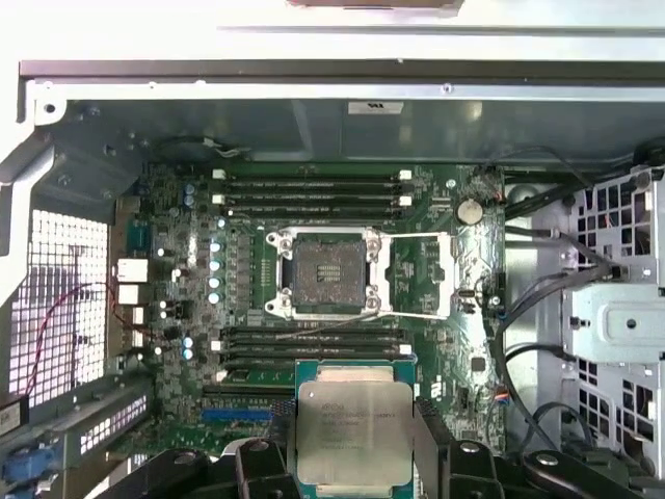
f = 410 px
What is the depth value of the point at column 53, row 373? Roughly is fine. 0.25 meters
Relative to the camera, is the point at column 120, row 352 farther off than the point at column 67, row 466? Yes
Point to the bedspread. No bedspread in view
Give the pixel coordinates of the cpu. column 353, row 430
